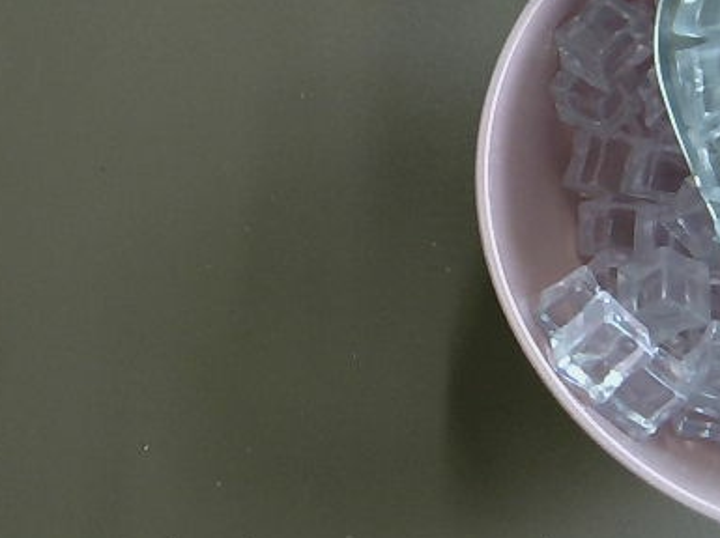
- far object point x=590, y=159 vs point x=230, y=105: Point x=230, y=105.
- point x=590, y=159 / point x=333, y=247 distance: 4.1 inches.
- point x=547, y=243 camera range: 12.0 inches.
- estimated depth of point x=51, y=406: 13.7 inches.
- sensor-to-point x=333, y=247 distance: 13.6 inches.
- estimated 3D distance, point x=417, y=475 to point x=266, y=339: 3.1 inches.
